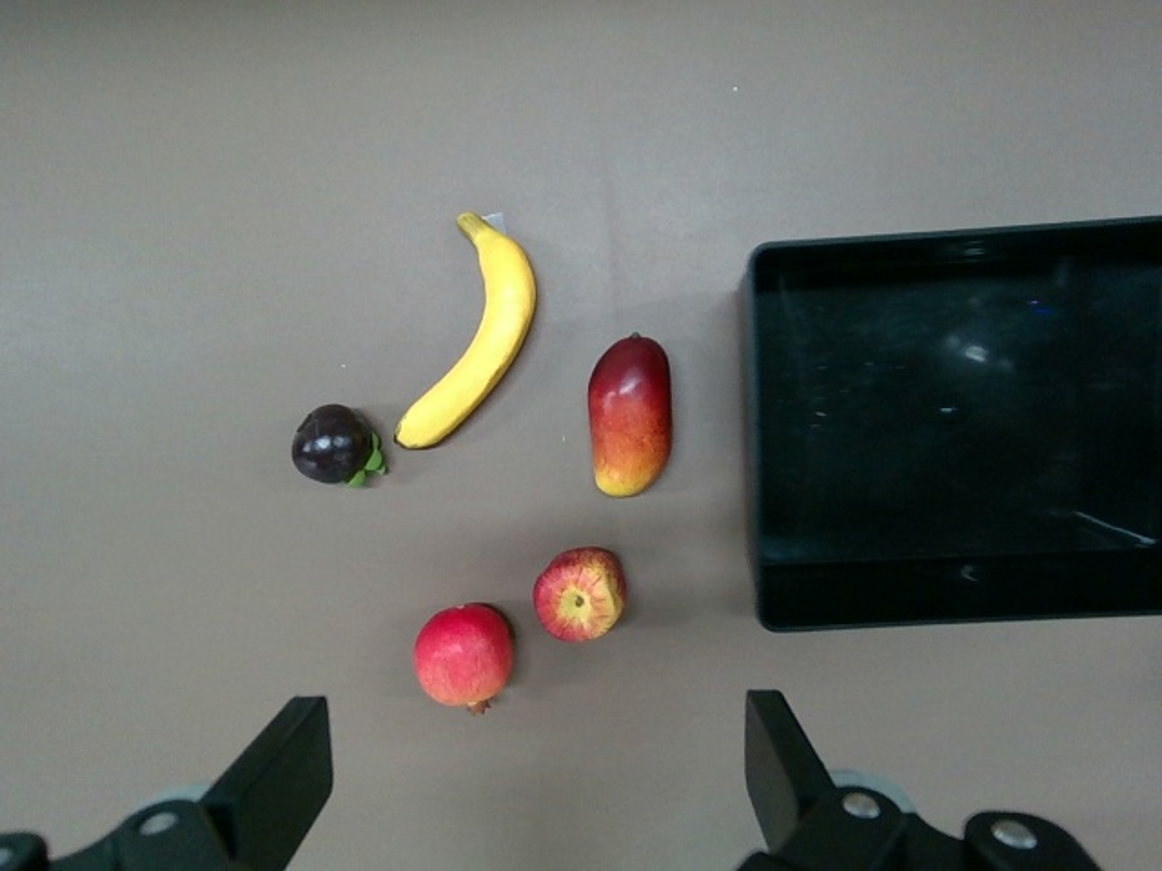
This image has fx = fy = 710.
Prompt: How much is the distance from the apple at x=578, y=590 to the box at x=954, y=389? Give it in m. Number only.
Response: 0.329

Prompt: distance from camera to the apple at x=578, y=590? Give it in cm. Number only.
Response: 52.4

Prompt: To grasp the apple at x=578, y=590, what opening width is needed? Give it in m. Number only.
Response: 0.069

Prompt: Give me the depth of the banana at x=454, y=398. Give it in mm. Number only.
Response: 543

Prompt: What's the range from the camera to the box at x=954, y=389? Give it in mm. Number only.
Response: 543

